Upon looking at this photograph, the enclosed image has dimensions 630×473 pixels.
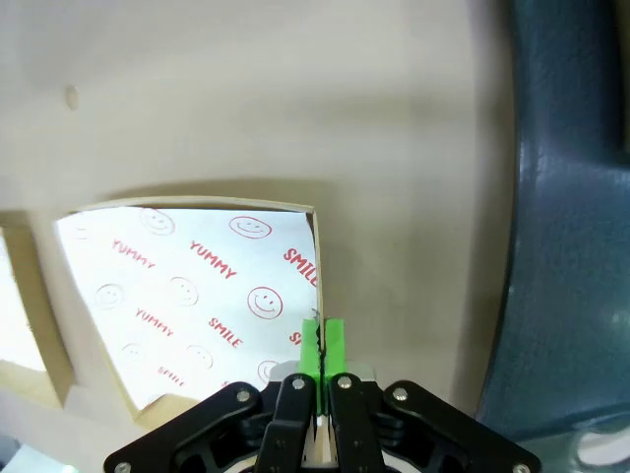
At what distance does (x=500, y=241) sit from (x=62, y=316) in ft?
0.918

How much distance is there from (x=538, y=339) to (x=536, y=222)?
0.067 metres

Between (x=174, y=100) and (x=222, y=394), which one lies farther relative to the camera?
(x=174, y=100)

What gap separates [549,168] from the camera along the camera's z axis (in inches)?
5.50

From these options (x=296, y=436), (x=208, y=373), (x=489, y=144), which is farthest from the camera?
(x=208, y=373)

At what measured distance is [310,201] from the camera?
162mm

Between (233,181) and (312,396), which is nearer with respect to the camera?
(312,396)

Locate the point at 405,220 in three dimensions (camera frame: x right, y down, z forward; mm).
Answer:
(39, -11, 160)

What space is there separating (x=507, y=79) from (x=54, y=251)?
0.904ft

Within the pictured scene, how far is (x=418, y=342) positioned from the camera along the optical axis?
0.586 feet

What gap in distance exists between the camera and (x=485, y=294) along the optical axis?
0.548ft

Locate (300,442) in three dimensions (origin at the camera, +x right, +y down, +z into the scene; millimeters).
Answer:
(-4, 47, 75)

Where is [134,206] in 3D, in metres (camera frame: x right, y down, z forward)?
(-0.083, -0.017, 0.145)

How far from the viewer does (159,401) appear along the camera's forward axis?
19.6 centimetres

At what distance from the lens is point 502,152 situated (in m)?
0.145

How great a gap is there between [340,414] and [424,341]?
10.5 cm

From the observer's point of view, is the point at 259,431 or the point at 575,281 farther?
the point at 575,281

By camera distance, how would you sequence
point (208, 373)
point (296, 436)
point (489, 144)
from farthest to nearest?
point (208, 373) > point (489, 144) > point (296, 436)

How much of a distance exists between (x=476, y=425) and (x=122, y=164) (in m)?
0.191

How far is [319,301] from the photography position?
0.497 ft

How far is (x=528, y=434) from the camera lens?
0.610 feet

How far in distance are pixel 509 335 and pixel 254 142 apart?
0.526 ft

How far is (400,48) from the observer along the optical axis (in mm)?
137
